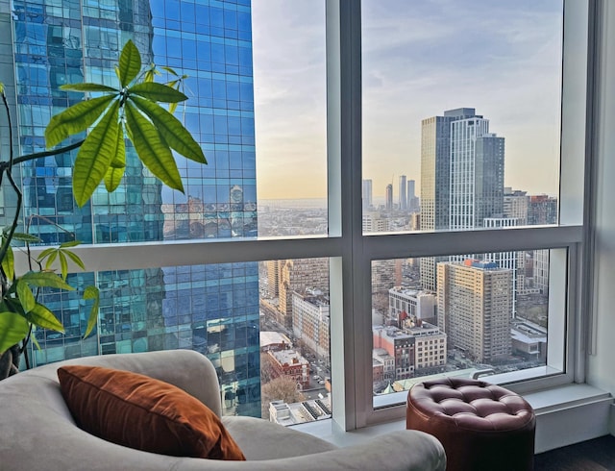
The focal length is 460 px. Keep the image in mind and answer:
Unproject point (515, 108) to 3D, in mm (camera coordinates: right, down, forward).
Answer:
(1106, -677, 2422)

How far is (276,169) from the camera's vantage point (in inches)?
78.9

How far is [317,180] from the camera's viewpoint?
81.7 inches

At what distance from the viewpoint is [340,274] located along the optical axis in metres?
2.03

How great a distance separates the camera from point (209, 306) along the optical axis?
1.93 m

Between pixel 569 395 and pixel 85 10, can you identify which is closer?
pixel 85 10

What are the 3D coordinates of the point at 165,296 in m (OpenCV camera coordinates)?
(-0.58, 0.25, 1.86)

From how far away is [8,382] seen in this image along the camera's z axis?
1.02m

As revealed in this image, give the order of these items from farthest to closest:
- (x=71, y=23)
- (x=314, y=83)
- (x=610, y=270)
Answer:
1. (x=610, y=270)
2. (x=314, y=83)
3. (x=71, y=23)

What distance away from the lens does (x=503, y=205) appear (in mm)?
2410

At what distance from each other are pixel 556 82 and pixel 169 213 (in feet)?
7.18

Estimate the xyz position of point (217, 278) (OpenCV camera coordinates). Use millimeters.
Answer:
(-381, 181, 1933)

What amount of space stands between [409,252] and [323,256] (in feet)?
1.43

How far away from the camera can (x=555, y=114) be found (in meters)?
2.53

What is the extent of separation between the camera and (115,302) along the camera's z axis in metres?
1.79

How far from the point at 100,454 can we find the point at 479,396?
4.79 ft

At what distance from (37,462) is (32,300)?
41 centimetres

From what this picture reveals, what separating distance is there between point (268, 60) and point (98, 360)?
4.52ft

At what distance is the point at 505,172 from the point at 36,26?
221 centimetres

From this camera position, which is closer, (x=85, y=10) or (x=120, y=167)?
(x=120, y=167)

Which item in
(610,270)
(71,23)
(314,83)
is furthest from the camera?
(610,270)

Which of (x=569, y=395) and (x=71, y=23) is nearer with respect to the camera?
(x=71, y=23)

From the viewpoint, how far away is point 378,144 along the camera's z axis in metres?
2.14
